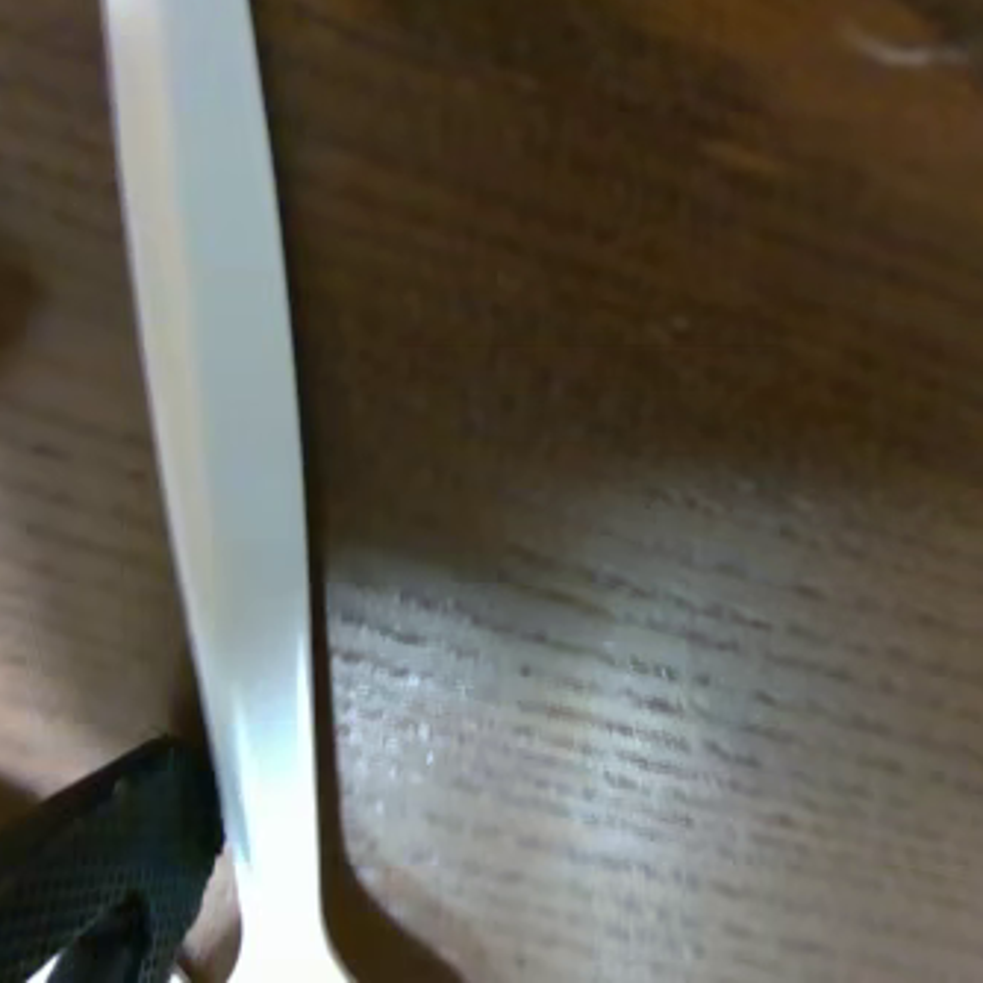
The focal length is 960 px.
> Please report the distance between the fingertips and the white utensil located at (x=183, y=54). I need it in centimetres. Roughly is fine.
7
